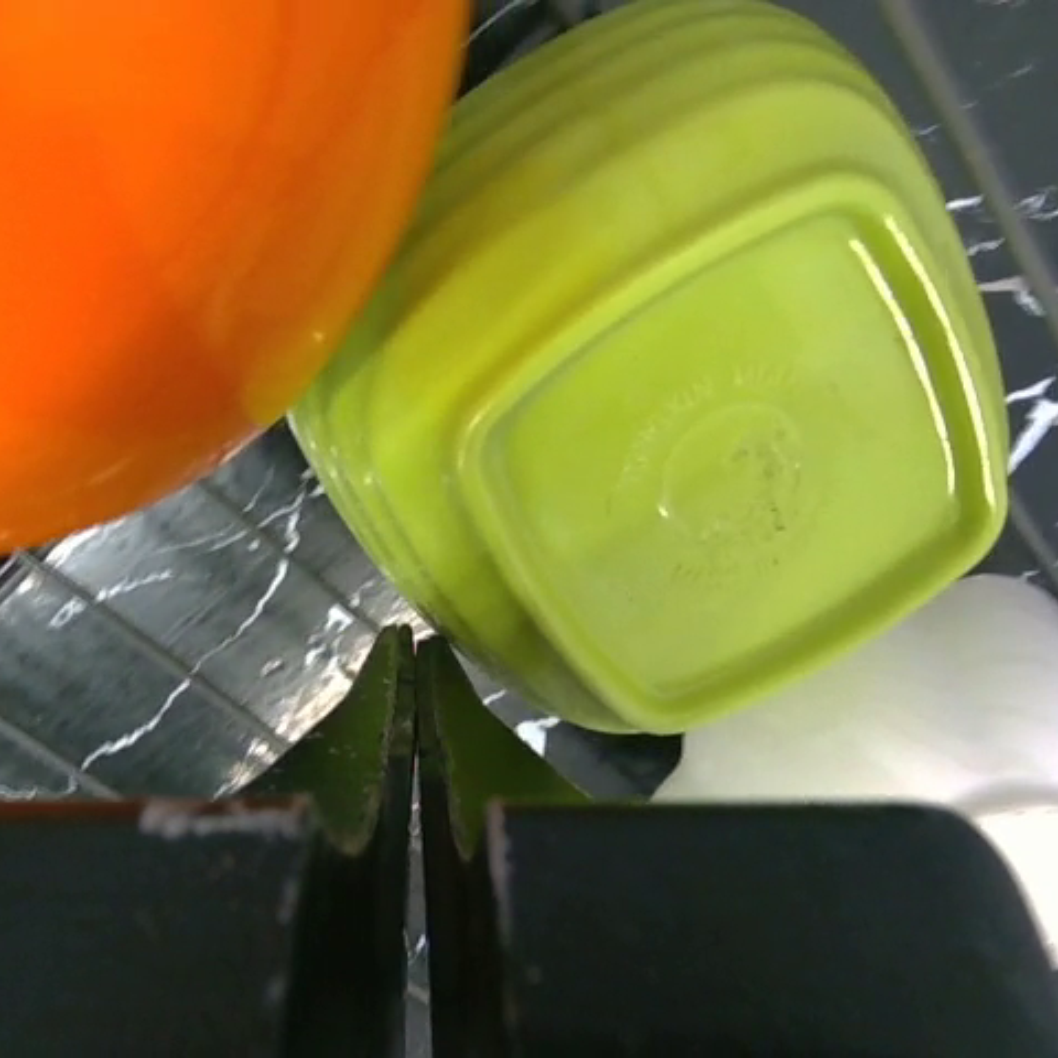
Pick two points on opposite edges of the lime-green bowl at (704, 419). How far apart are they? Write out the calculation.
True size ≈ 9.1 cm
Edges: (487, 81), (817, 665)
Size in the image = √((817 − 487)² + (665 − 81)²) = 671 px
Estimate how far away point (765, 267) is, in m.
0.097
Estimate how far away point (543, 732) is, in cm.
20.6
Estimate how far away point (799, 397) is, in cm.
10.6
